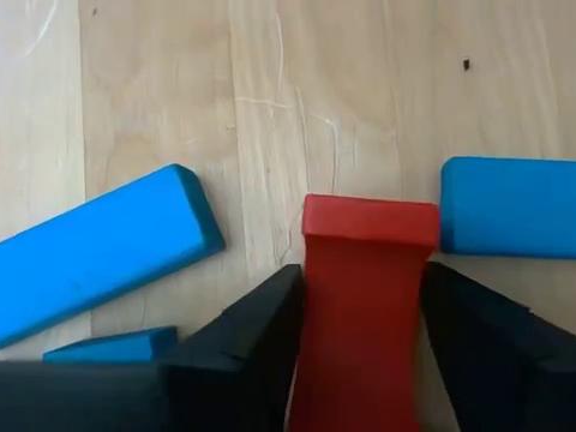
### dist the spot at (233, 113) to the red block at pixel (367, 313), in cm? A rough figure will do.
approx. 6 cm

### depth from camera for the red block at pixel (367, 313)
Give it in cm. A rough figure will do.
approx. 9 cm

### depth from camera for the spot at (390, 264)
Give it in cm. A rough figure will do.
approx. 9 cm

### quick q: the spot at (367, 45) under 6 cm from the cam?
nope

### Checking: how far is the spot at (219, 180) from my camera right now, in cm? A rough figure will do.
approx. 11 cm

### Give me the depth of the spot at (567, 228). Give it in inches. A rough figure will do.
approx. 3 in

